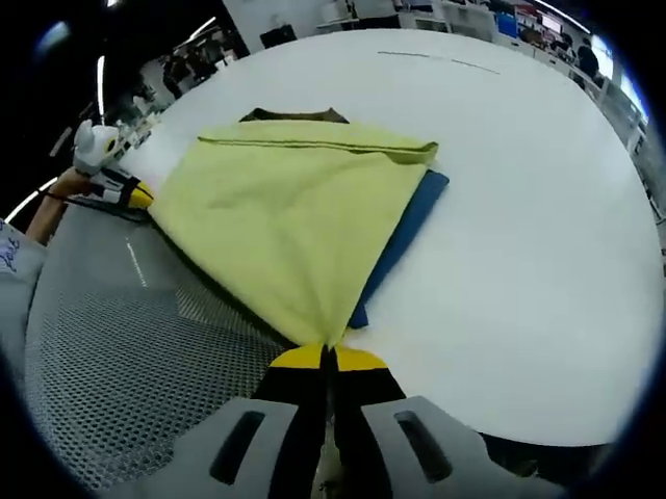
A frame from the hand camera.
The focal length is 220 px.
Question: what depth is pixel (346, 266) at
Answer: 13 centimetres.

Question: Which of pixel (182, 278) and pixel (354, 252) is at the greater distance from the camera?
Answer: Pixel (182, 278).

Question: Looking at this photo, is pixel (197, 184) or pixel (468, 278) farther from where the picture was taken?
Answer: Pixel (197, 184).

